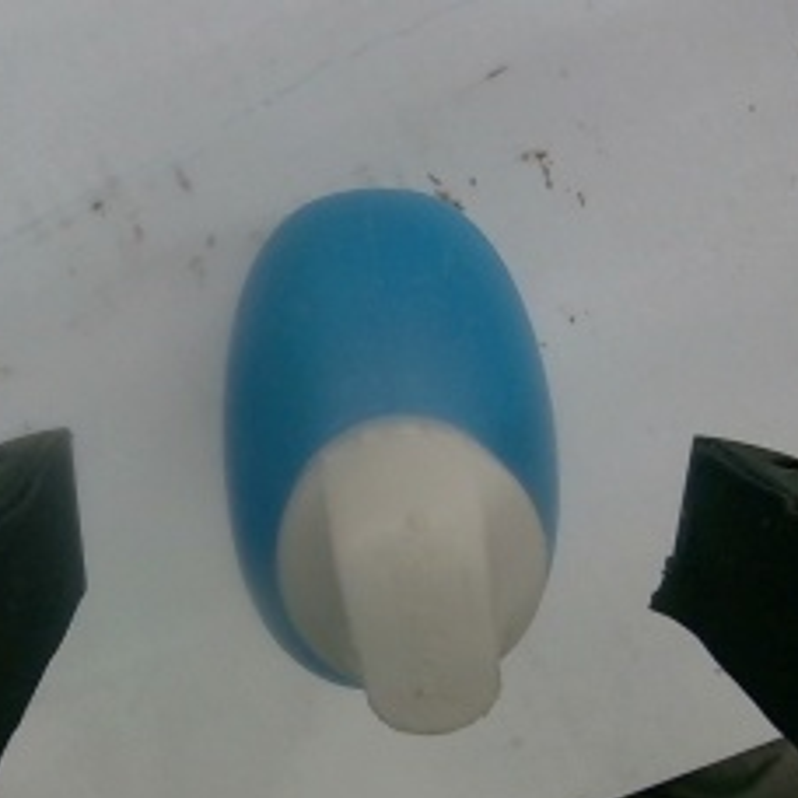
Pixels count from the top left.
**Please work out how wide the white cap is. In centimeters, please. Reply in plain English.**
For the white cap, the width is 3.1cm.

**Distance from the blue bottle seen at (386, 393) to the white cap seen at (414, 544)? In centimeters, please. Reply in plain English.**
From the white cap seen at (414, 544) to the blue bottle seen at (386, 393) it is 2.6cm.

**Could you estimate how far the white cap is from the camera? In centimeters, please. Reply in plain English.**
In camera coordinates, the white cap has a depth of 8.4cm.

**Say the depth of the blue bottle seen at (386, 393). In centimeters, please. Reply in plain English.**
The picture puts the blue bottle seen at (386, 393) at a depth of 10.3cm.

